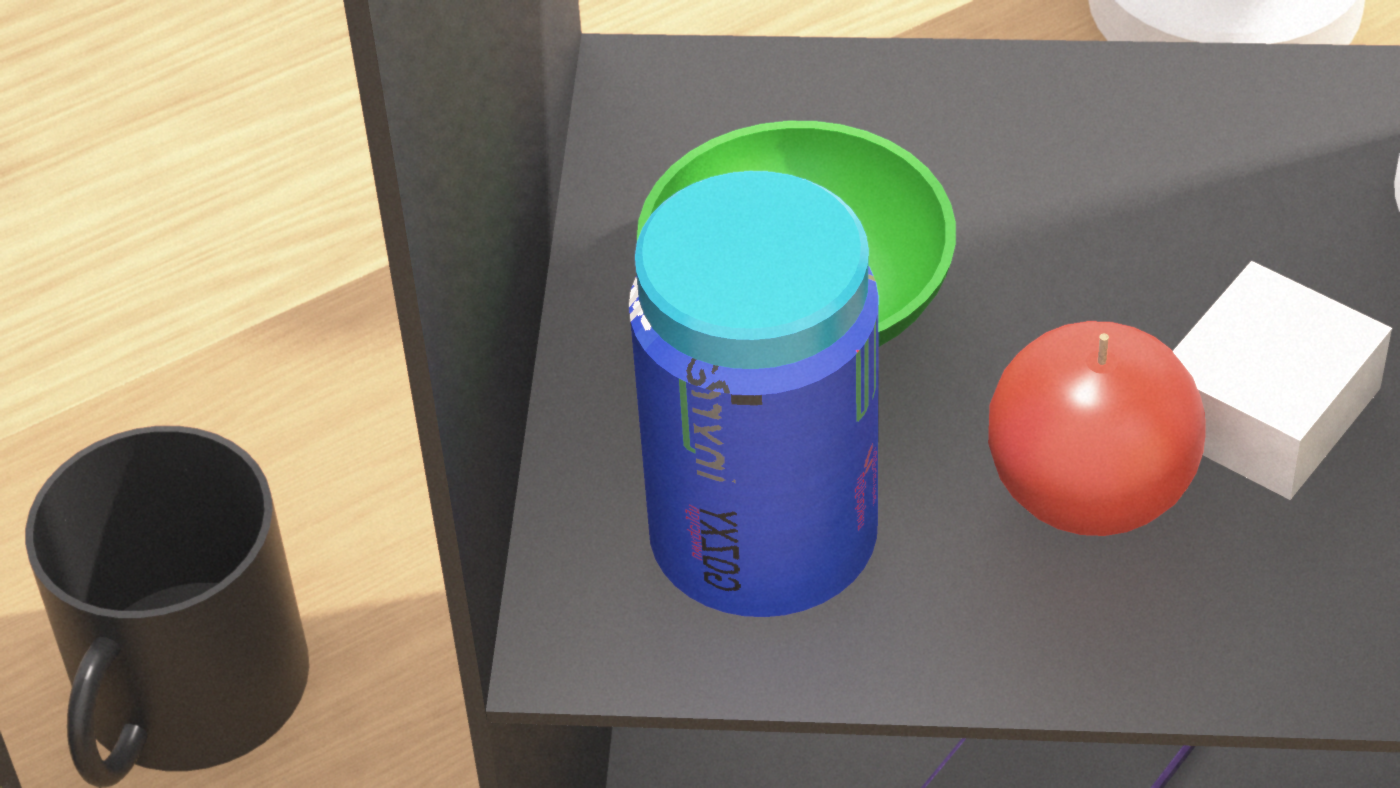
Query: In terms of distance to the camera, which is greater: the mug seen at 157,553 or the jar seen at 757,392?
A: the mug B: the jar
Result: A: the mug
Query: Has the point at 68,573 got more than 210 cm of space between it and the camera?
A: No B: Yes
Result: A: No
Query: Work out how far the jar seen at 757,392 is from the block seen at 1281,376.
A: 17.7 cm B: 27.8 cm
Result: A: 17.7 cm
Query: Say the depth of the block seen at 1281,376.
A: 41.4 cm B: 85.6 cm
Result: B: 85.6 cm
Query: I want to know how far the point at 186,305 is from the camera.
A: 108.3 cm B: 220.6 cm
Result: B: 220.6 cm
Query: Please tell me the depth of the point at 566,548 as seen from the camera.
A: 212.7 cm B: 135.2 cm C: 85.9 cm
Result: C: 85.9 cm
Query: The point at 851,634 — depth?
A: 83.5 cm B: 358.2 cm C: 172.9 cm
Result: A: 83.5 cm
